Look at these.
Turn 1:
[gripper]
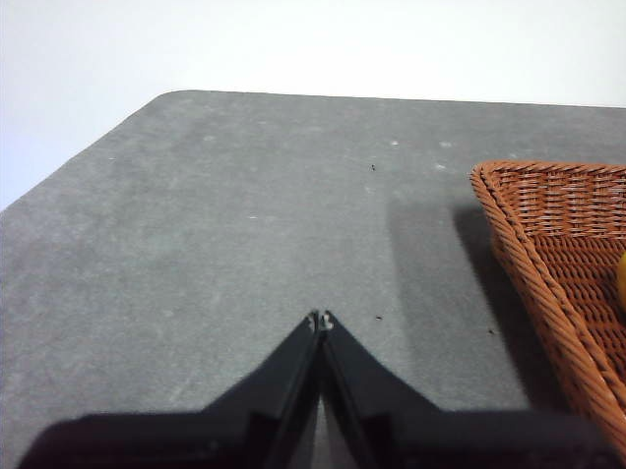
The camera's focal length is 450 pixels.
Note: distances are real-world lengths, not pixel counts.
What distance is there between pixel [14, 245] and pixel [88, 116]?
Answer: 47.9 centimetres
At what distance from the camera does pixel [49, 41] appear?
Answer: 70.8 centimetres
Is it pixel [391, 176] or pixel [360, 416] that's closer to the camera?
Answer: pixel [360, 416]
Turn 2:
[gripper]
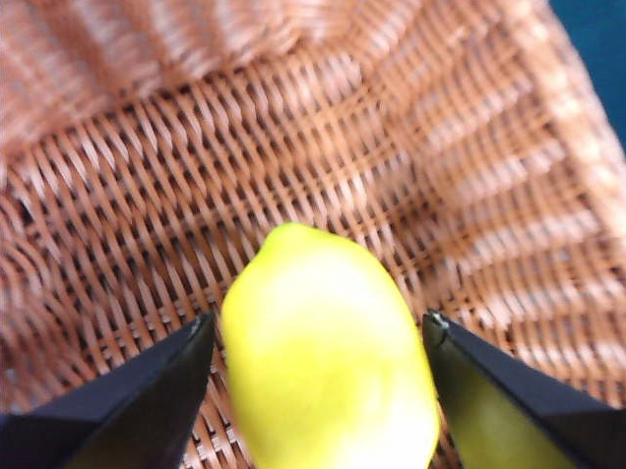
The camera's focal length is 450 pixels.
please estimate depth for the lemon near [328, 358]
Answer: 10.3 centimetres
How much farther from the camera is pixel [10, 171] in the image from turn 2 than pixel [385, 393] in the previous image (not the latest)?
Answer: 7.2 centimetres
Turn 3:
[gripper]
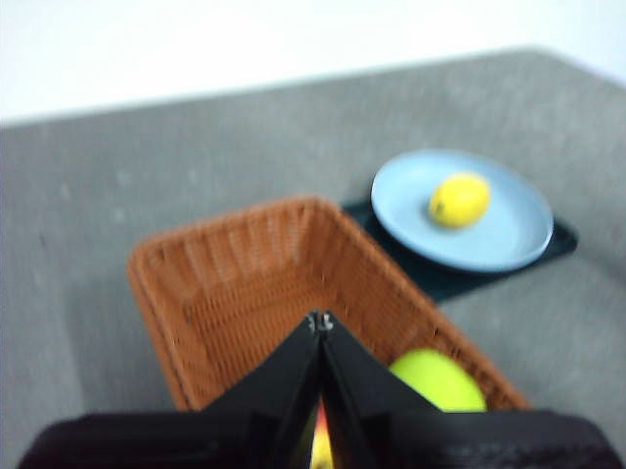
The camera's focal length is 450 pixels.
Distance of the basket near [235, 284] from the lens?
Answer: 42.1 centimetres
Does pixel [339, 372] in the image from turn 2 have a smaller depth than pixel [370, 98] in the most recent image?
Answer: yes
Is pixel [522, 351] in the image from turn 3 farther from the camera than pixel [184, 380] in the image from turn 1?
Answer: yes
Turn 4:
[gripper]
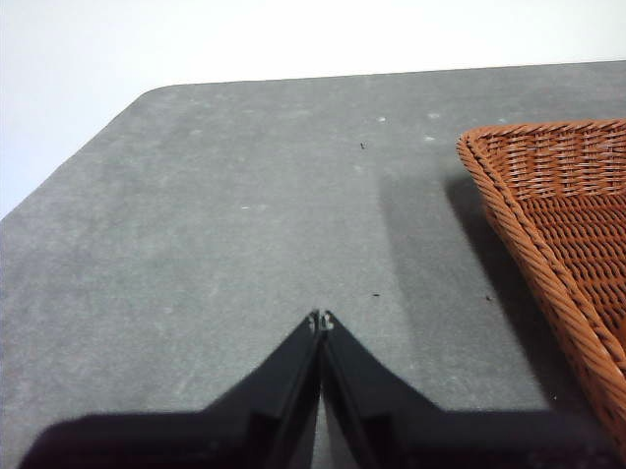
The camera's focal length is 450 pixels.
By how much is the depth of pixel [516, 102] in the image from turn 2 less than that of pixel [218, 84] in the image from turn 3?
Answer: 63.6 centimetres
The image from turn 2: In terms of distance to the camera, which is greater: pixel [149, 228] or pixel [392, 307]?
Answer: pixel [149, 228]
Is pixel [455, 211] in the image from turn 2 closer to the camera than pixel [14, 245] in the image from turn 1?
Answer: yes
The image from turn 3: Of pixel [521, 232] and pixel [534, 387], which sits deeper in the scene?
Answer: pixel [521, 232]
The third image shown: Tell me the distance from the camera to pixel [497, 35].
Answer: 102.2 centimetres
